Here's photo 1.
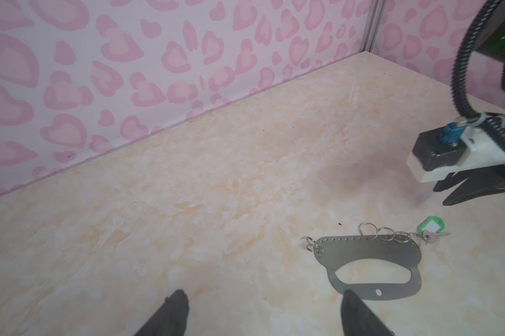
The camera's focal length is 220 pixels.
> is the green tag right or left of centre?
right
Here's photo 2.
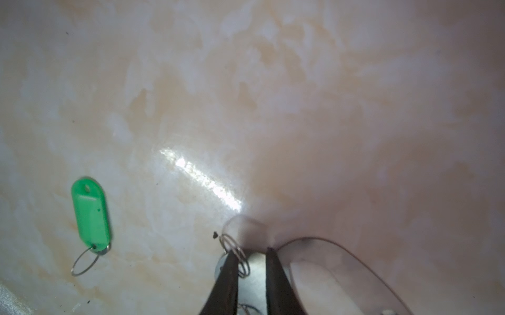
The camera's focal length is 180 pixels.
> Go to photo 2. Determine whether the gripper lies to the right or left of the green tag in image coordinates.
right
